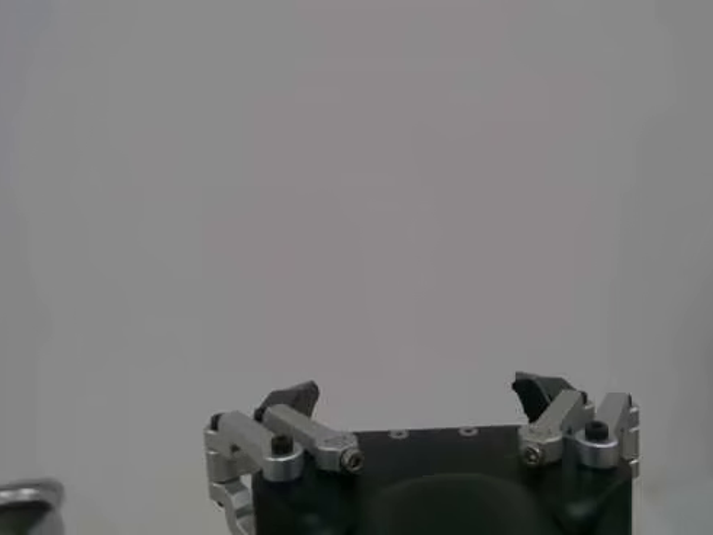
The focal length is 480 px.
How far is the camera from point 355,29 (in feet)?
1.601

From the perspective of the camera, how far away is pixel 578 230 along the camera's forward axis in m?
0.476

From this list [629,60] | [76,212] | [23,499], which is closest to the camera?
[23,499]

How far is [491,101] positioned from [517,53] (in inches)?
2.12

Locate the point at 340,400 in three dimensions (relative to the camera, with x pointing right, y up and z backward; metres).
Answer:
(-0.016, -0.141, -0.510)

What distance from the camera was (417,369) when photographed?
0.500m

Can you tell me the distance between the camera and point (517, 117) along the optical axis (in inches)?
18.65

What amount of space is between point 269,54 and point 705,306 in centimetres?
51.9

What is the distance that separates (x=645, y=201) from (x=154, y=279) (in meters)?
0.517

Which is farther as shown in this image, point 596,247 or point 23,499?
point 596,247

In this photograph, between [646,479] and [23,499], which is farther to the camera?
[646,479]

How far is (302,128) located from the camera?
1.627ft

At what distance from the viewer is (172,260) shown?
0.518m

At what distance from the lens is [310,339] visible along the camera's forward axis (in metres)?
0.510

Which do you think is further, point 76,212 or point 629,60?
point 76,212

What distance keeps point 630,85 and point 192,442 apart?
0.592 meters

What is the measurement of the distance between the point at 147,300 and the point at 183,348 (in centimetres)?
6.4

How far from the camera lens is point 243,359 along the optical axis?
522mm

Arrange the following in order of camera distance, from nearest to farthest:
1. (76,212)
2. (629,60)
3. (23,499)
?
(23,499), (629,60), (76,212)

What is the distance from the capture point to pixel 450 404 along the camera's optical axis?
1.635 feet

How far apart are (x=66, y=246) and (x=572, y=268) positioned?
0.535 m

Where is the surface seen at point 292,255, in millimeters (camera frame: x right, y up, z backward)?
(-65, 13, -505)

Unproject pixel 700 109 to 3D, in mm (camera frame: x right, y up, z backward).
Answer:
(346, 159, -456)
